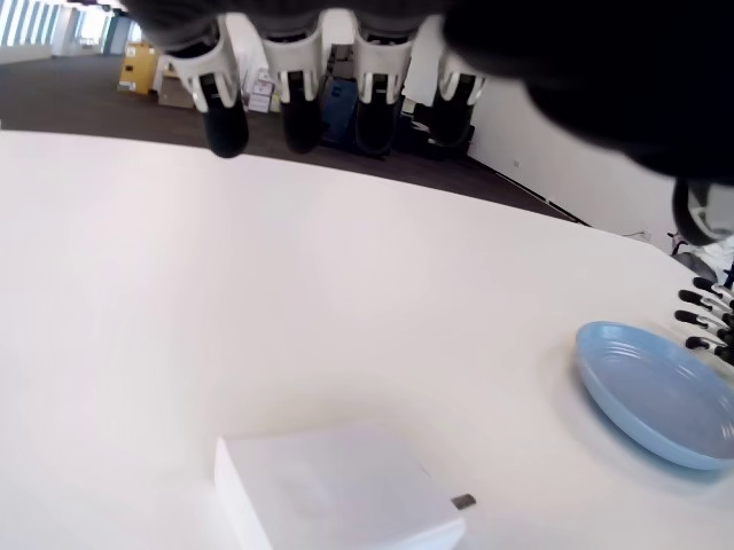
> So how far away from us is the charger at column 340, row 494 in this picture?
~13.0 centimeters
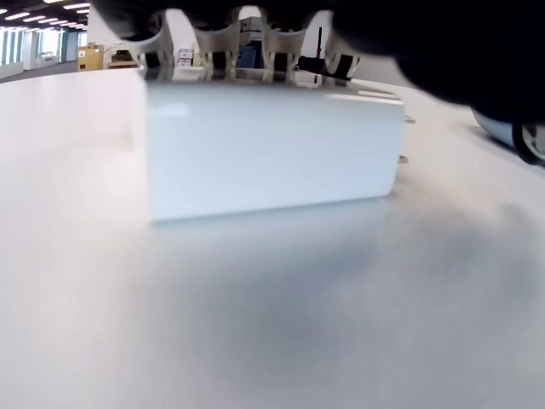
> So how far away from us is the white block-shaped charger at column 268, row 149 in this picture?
~7.0 centimeters
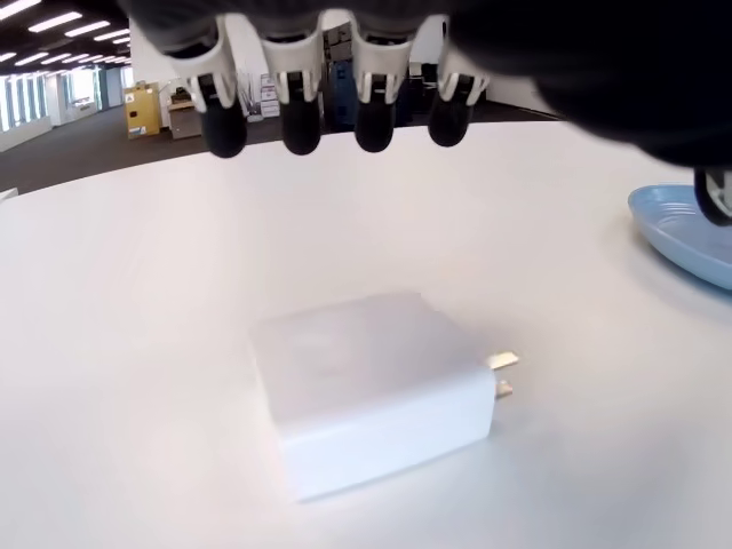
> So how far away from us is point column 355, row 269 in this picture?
~25.0 centimeters
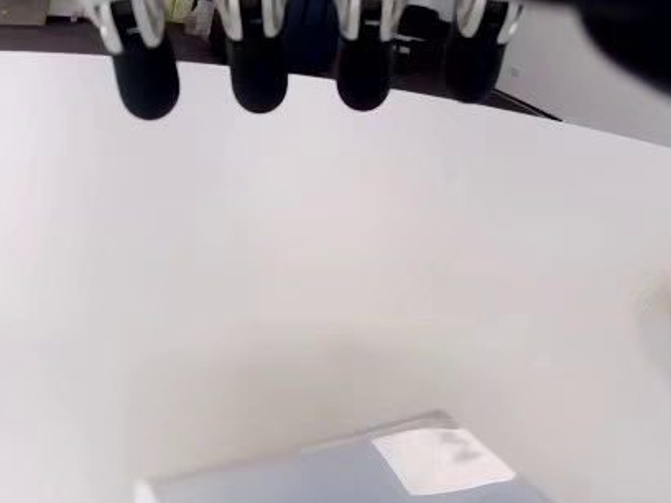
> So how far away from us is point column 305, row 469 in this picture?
~10.5 centimeters
